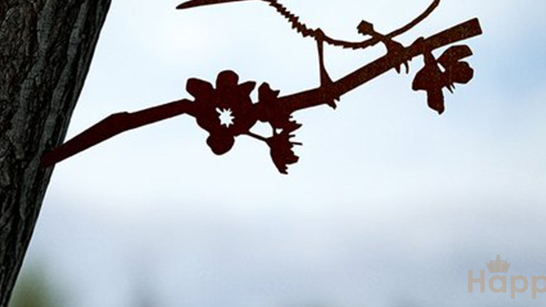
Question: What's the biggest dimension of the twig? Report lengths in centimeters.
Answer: 21.0 centimeters

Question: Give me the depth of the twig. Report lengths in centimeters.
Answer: 71.5 centimeters

